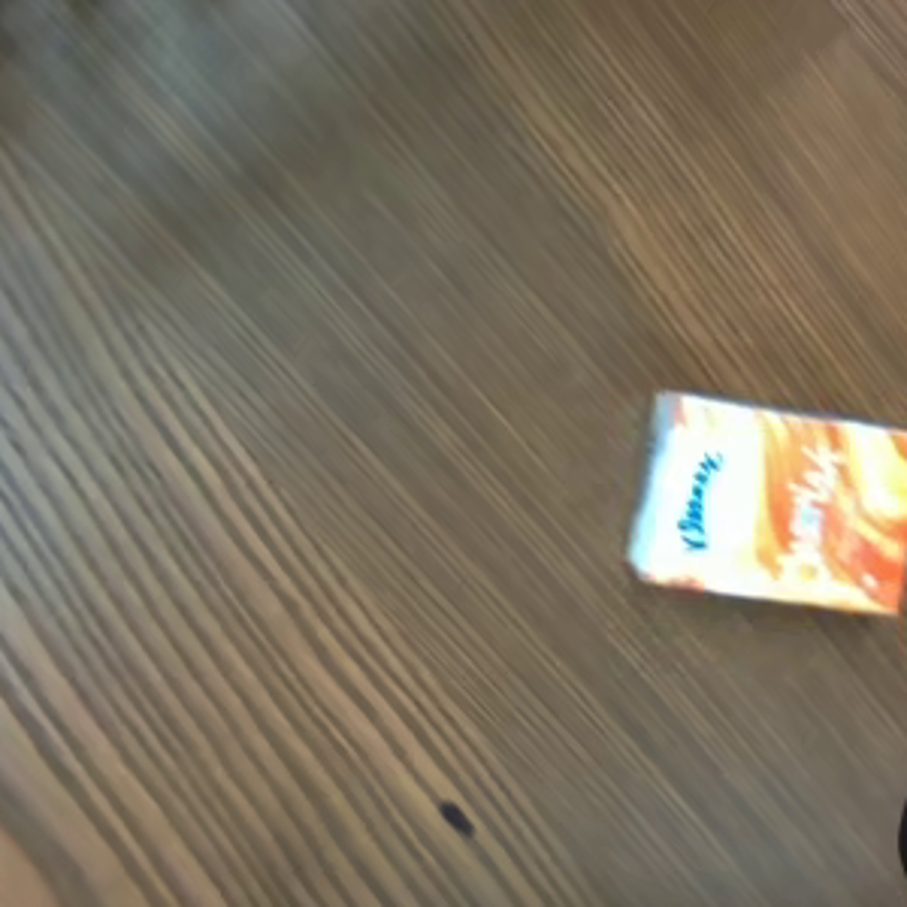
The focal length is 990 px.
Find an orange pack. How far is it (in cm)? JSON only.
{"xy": [781, 491], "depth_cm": 26.4}
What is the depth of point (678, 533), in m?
0.265
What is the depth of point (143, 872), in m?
0.286
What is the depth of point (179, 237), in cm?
28.1
